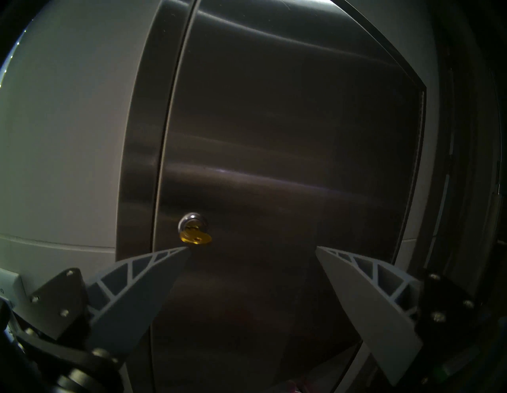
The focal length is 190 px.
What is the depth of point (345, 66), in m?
0.189
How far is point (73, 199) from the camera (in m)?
0.114
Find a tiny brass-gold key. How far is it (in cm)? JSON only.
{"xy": [195, 237], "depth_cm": 13.9}
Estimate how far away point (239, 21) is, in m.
0.133
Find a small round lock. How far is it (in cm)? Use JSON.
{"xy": [193, 221], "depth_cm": 14.5}
